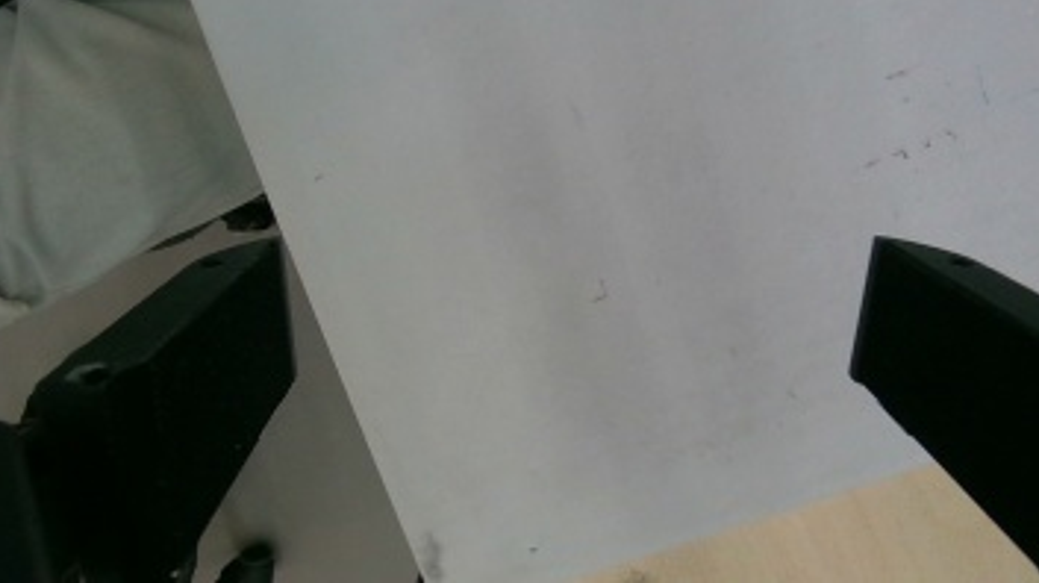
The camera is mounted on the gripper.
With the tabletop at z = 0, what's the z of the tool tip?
11.5 cm
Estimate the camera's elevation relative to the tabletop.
22.6 cm
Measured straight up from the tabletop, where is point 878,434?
0.0 cm
